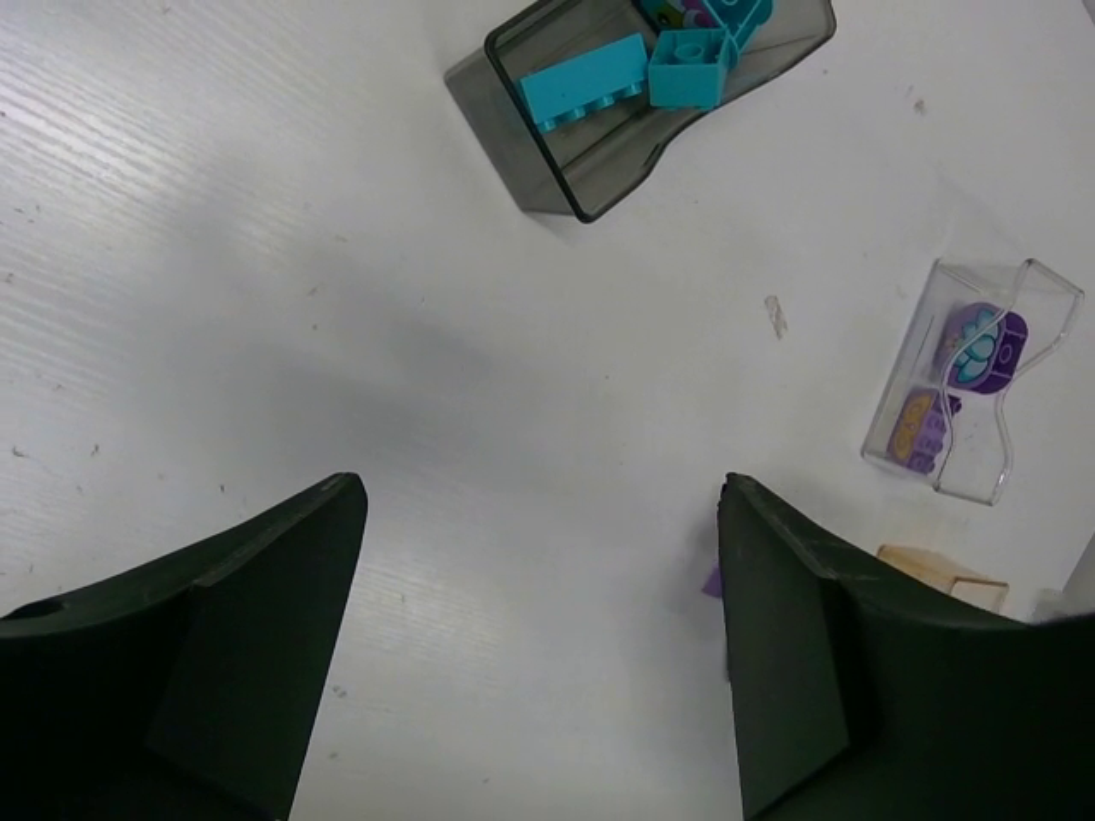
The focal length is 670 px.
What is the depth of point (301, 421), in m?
0.31
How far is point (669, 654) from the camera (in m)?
0.46
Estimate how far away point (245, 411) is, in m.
0.30
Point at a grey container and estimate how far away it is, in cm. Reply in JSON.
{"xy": [587, 171], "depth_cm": 33.9}
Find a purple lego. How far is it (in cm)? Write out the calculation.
Pixel: (982, 368)
Opposite edges: (967, 388), (994, 307)
Apparent span = √((994 - 967)² + (388 - 307)²) = 85 px
Real span ≈ 5.9 cm
Distance = focal length · real span / apparent span = 670 · 5.9 / 85 = 46.5 cm
